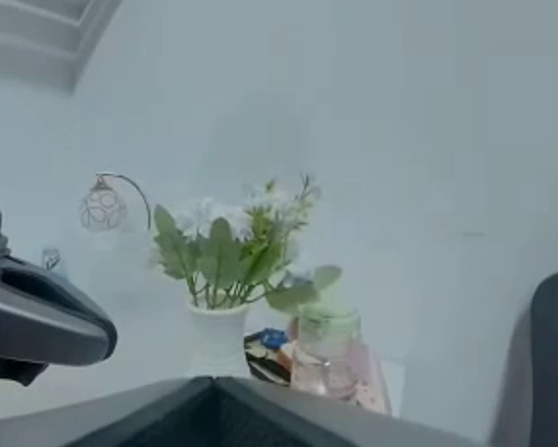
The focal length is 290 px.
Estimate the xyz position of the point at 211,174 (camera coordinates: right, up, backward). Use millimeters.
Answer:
(-162, 121, -704)

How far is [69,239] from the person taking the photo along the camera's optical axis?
98.7 centimetres

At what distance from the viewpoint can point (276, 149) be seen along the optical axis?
0.637 m

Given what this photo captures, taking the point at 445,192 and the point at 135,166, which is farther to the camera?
the point at 135,166

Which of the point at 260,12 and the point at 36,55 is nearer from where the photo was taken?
the point at 260,12

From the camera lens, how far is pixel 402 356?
0.540 metres

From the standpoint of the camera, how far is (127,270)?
680mm

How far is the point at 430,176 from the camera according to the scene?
1.705ft

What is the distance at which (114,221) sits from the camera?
705 mm

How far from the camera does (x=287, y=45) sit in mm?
612

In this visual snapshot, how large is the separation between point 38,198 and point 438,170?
124.8 centimetres

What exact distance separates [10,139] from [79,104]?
30.8 cm

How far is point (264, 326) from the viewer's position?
63.0 centimetres

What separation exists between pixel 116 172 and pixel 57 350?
0.881m

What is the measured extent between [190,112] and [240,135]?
0.580ft

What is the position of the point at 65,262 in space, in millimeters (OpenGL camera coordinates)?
(-872, -158, -999)

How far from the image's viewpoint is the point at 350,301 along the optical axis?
1.918 feet

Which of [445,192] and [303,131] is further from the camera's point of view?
[303,131]

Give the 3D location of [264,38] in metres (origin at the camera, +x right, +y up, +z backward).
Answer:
(-0.019, 0.430, -0.631)

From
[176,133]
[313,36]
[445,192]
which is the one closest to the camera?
[445,192]

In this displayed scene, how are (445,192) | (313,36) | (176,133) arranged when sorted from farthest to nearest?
(176,133) > (313,36) > (445,192)

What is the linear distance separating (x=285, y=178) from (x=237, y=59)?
0.322 metres

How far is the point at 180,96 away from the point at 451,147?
0.649m
